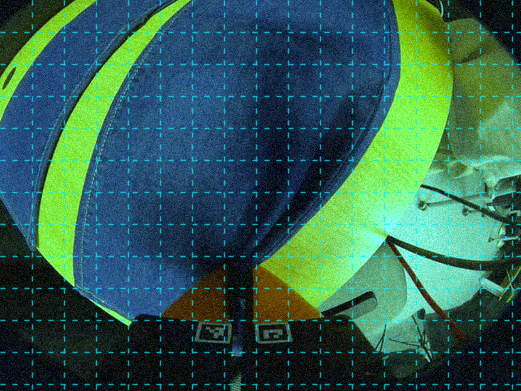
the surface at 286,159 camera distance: 11.8cm
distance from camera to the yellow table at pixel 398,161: 12.1cm
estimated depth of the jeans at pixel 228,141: 11.6cm
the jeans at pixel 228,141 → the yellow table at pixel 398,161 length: 11.6cm
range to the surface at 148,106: 11.2cm
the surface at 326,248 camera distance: 13.1cm
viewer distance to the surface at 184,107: 11.1cm
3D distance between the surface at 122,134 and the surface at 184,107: 5.1cm
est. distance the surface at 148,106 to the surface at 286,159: 9.8cm
